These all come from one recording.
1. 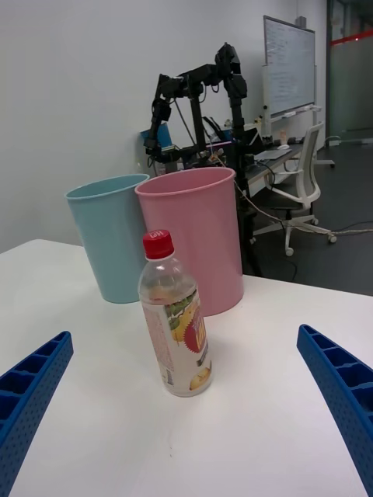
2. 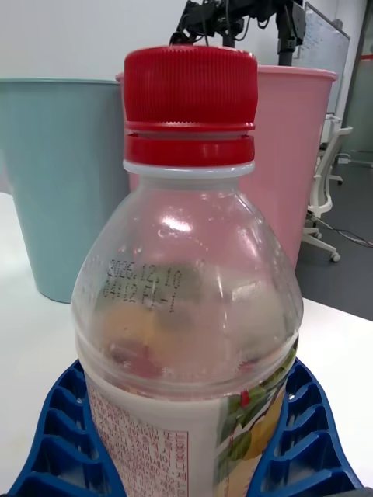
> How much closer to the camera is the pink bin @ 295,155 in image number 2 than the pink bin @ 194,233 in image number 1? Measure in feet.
0.8 feet
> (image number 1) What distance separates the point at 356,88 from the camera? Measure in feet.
18.1 feet
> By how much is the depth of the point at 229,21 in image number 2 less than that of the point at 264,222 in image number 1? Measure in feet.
7.5 feet
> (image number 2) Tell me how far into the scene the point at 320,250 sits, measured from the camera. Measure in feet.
7.8 feet
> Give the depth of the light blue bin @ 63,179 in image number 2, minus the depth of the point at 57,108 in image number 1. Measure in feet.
-4.5 feet
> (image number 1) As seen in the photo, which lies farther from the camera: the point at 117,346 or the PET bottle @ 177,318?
The point at 117,346
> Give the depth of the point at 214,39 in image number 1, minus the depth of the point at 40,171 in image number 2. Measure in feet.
8.1 feet
